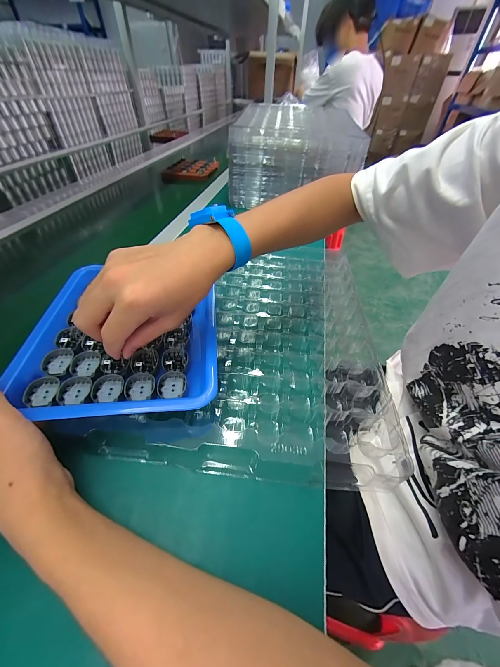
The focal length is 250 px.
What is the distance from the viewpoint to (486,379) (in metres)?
0.24

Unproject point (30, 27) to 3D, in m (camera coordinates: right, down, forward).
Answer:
(-0.664, -0.926, 0.767)

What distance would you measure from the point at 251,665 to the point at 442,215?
1.156ft

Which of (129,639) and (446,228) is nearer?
(129,639)

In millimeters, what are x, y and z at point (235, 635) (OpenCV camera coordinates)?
(-7, 145, 122)

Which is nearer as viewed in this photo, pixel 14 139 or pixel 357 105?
pixel 14 139

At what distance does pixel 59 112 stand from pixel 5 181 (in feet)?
1.22

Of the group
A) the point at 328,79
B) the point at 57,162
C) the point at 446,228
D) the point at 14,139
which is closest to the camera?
the point at 446,228

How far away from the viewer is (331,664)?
12.1 cm

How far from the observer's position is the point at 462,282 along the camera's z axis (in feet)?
0.79

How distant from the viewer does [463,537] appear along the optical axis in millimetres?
212

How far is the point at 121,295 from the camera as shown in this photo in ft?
0.58

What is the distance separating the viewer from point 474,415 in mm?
266

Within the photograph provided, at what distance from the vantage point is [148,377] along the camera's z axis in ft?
0.76

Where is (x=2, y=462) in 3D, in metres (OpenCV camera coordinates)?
(-0.154, 0.081, 0.158)

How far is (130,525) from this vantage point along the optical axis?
7.31 inches

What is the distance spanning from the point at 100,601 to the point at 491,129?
15.93 inches

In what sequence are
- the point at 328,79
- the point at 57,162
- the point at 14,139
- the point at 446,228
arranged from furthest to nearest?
the point at 328,79 → the point at 57,162 → the point at 14,139 → the point at 446,228

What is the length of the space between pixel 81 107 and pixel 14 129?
353 millimetres

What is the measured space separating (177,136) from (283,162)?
0.98m

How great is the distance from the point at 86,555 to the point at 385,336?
4.698ft

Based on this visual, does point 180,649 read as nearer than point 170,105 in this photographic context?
Yes

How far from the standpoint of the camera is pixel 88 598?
126 millimetres
